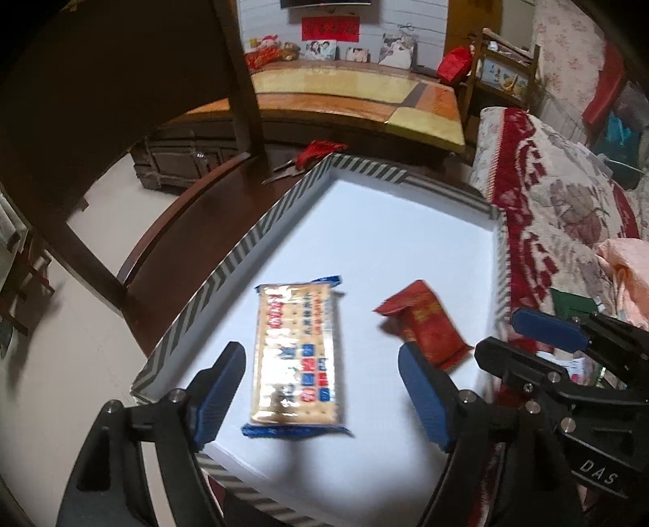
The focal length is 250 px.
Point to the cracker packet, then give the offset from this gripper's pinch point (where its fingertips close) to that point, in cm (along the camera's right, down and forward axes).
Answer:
[295,357], offset (-1.7, 1.7, 2.9)

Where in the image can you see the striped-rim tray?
(227, 267)

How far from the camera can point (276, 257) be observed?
0.775ft

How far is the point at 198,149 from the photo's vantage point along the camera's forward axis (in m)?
0.72

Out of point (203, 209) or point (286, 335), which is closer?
point (286, 335)

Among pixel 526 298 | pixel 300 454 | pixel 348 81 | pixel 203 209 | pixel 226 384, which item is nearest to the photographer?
pixel 226 384

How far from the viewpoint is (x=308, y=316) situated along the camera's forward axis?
0.18 meters

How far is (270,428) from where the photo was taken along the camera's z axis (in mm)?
138

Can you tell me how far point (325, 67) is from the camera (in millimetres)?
914

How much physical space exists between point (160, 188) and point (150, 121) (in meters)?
1.10

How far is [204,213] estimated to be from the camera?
0.29m

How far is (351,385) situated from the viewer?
16.6cm

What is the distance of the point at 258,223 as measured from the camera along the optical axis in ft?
0.70

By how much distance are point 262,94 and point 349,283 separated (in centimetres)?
70.1

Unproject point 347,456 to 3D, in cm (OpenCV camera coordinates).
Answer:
(1.7, 11.9, 13.7)

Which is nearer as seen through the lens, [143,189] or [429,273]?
[429,273]

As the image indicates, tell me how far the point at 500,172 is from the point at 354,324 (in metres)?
0.42

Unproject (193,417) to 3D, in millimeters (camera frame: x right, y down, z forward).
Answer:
(-42, 45, 65)

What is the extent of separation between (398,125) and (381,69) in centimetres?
114.5
